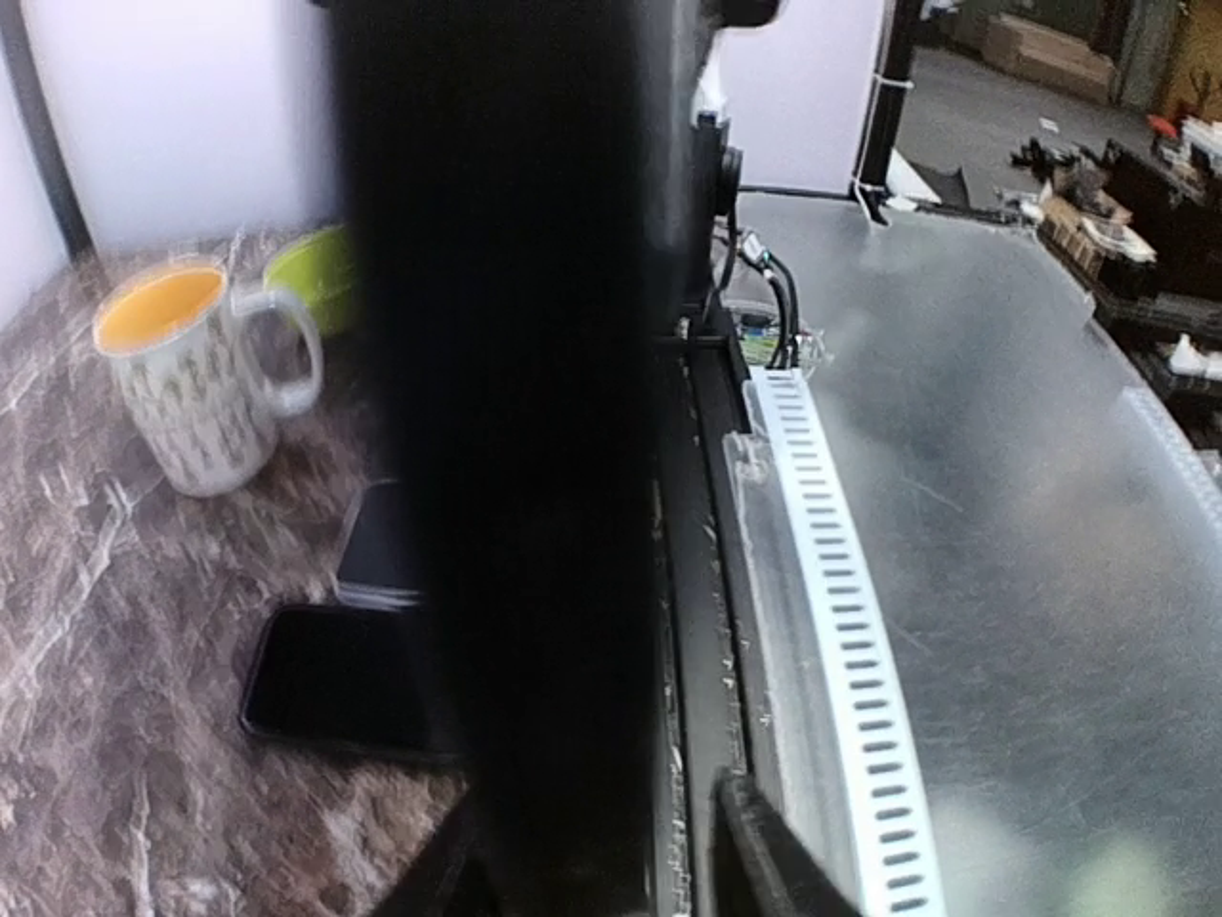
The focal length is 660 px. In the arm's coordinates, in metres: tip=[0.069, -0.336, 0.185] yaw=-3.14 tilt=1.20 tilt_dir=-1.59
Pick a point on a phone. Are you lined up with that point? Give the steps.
Phone: at (333, 686)
Where the gripper would land if it went straight down: (590, 912)
Offset right in the picture ≈ -0.119 m
Offset up in the picture ≈ 0.093 m
Picture right, in the arm's axes = (cos(yaw), sin(yaw)) = (cos(-3.14), sin(-3.14)) = (-1.000, -0.002)
Picture up, in the arm's axes = (-sin(yaw), cos(yaw)) = (0.002, -1.000)
Move = offset right × picture right + offset up × picture up = -0.119 × (-1.000, -0.002) + 0.093 × (0.002, -1.000) = (0.119, -0.093) m
Goal = tip + move = (0.069, -0.336) + (0.119, -0.093) = (0.188, -0.429) m
Length of the move = √(0.119² + (-0.093)²) = 0.151 m
Lined up (within 0.02 m)? 0.151 ≥ 0.02, so no
